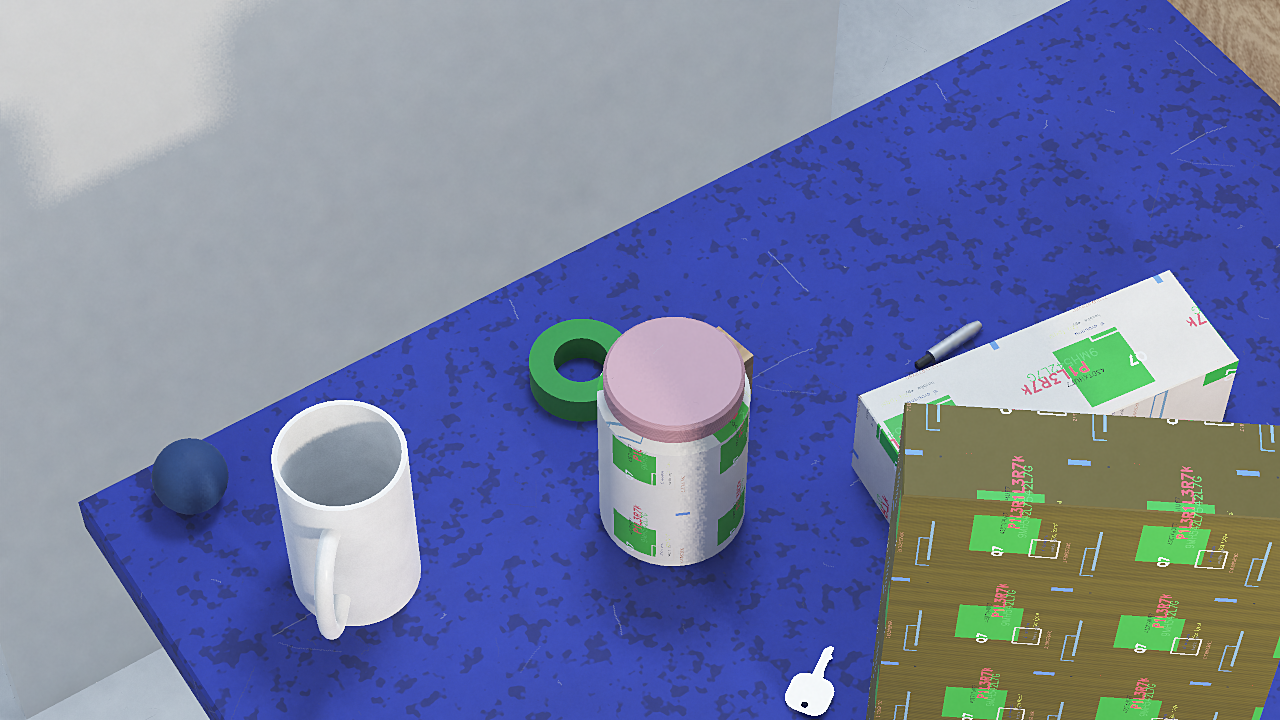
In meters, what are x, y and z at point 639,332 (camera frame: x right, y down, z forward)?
(0.000, -0.015, 1.524)

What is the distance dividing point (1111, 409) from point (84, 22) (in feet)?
2.34

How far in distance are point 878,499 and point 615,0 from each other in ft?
2.12

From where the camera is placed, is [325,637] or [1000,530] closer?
[1000,530]

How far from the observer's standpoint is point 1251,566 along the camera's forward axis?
1.29 metres

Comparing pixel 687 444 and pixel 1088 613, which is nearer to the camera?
pixel 1088 613

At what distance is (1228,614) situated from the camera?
1324 millimetres

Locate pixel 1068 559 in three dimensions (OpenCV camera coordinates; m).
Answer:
(0.195, 0.091, 1.298)

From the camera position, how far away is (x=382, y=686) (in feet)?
5.07

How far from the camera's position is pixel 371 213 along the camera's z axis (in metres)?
2.14

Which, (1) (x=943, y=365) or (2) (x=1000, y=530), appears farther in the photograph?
(1) (x=943, y=365)

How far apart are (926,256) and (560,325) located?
0.23 m

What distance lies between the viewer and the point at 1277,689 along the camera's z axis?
154.3 centimetres

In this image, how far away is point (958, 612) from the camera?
134.1 cm

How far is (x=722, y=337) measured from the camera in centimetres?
152.2

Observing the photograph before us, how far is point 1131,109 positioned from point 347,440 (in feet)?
1.87

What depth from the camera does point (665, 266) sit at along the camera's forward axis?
5.649 ft
